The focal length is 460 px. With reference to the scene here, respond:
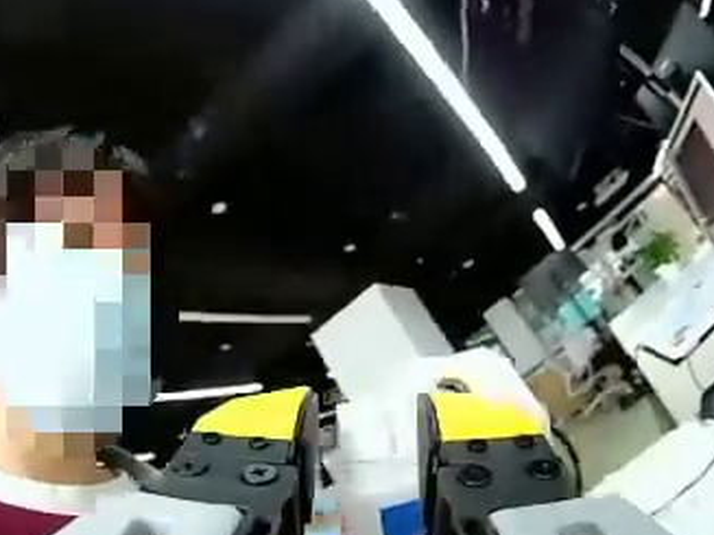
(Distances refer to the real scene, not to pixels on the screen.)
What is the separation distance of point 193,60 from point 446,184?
2.728 m

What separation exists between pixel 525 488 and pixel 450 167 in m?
4.196

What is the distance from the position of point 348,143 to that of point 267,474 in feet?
11.017

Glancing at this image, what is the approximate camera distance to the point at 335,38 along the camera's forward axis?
8.092ft

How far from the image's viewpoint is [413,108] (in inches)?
128.18

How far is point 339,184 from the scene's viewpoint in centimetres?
365.4

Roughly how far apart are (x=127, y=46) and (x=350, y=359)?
3.612 m

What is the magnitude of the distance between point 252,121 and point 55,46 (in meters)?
1.343

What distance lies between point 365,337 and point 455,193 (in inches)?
67.06

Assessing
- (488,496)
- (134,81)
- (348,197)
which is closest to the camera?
(488,496)

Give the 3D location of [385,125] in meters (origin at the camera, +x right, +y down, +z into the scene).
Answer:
(0.210, -1.051, 3.300)

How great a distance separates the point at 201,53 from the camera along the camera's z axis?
2206mm

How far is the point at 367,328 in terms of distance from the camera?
4.670 meters

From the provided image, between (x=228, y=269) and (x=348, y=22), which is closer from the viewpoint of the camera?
(x=348, y=22)

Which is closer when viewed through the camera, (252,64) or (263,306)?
(252,64)

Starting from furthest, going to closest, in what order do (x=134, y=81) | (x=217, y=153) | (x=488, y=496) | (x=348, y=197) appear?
(x=348, y=197), (x=217, y=153), (x=134, y=81), (x=488, y=496)

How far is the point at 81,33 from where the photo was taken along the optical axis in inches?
69.00

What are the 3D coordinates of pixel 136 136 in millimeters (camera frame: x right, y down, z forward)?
(-1332, -738, 2454)

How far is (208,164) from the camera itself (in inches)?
114.40

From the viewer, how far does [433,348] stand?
4632mm

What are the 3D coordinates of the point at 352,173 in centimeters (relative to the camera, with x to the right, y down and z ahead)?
(-3.6, -74.4, 360.4)

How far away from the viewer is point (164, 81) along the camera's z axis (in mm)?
2247

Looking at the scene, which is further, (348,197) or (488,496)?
(348,197)
